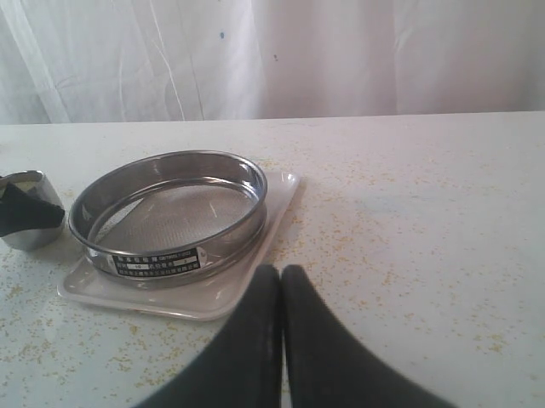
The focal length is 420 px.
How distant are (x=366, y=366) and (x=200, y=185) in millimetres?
497

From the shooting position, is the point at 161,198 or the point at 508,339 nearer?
the point at 508,339

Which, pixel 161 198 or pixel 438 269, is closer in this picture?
pixel 438 269

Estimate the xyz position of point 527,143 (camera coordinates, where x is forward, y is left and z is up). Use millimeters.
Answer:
(552, -333, 57)

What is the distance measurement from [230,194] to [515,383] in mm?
349

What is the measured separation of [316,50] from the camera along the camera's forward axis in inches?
27.63

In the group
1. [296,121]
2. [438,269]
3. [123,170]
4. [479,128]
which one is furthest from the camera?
[296,121]

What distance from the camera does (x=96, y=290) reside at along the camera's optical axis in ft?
1.337

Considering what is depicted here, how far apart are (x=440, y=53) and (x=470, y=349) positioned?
48.5cm

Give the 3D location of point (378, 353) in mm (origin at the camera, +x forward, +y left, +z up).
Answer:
(311, -79, -123)

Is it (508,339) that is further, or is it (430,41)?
(430,41)

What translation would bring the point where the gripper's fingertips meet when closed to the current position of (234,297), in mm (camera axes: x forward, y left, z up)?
(255, 35, -65)

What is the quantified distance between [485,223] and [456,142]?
0.191 metres

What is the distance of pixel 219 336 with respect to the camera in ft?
0.268

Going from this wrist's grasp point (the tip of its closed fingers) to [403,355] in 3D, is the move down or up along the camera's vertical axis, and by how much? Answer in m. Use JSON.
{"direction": "down", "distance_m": 0.089}

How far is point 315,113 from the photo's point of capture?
0.767 metres

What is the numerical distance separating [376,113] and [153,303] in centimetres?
51.1

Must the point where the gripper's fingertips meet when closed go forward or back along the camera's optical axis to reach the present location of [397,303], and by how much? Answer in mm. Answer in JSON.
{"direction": "forward", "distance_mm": 228}

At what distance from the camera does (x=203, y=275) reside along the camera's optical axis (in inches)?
15.55

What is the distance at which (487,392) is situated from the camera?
27.5cm

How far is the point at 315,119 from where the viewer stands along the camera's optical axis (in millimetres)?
721

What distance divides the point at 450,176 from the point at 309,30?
0.339 metres

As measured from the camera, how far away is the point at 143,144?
0.725 metres

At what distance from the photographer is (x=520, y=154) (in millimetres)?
530

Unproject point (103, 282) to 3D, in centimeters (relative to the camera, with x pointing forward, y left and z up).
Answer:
(41.5, 16.5, -9.4)

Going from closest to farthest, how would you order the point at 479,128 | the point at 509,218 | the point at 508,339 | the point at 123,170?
the point at 508,339 → the point at 509,218 → the point at 123,170 → the point at 479,128

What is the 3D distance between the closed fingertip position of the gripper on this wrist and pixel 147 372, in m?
0.248
